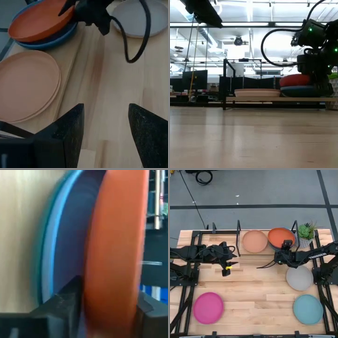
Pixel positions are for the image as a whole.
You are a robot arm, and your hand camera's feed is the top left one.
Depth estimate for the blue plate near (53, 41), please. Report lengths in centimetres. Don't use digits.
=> thirty-nine centimetres
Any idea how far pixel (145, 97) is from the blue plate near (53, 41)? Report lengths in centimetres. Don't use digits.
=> twenty-seven centimetres
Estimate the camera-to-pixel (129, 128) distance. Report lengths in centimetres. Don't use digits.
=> thirty-two centimetres
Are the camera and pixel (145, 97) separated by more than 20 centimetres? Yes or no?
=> yes
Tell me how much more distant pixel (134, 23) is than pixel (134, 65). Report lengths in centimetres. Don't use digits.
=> eight centimetres
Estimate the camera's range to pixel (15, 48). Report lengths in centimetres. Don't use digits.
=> forty-five centimetres
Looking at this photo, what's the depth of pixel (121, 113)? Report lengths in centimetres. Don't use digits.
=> thirty-four centimetres
